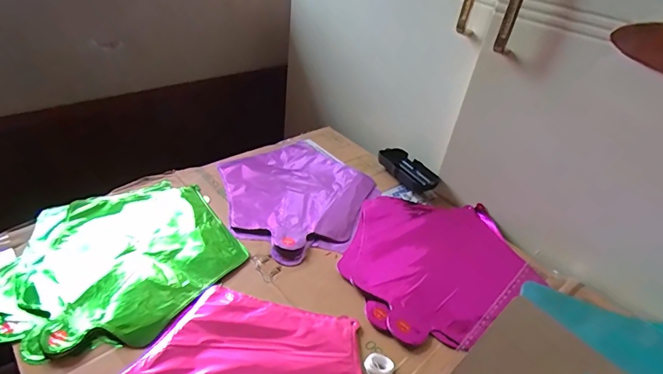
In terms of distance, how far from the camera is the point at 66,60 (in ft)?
2.636

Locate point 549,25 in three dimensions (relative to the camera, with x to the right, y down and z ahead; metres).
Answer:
(0.245, -0.182, 0.491)

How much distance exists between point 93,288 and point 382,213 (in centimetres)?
38.6

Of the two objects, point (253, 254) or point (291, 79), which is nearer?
point (253, 254)

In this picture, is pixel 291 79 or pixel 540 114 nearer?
pixel 540 114

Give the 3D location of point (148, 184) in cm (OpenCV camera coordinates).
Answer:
(-27.1, -0.4, 58.4)

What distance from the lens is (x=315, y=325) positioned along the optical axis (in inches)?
16.65

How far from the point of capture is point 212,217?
54.0cm

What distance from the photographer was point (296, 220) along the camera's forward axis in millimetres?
556

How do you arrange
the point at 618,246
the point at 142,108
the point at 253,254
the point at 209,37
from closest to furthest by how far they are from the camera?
1. the point at 253,254
2. the point at 618,246
3. the point at 142,108
4. the point at 209,37

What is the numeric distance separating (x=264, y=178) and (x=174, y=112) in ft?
1.408

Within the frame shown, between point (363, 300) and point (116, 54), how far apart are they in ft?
2.467

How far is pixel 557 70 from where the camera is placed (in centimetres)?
61.5

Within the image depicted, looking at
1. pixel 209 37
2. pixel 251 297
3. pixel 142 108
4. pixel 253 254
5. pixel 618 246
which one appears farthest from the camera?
pixel 209 37

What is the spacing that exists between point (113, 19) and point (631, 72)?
0.892 metres

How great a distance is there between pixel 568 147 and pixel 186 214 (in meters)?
0.574

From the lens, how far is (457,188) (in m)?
0.667

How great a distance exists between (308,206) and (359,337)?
0.711 feet

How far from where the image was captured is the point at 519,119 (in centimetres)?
64.7

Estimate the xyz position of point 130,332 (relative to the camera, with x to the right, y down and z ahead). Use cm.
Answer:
(-20.4, 14.7, 39.4)

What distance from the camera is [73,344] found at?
373mm

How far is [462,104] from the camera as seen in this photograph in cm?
61.1

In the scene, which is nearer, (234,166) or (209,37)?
(234,166)
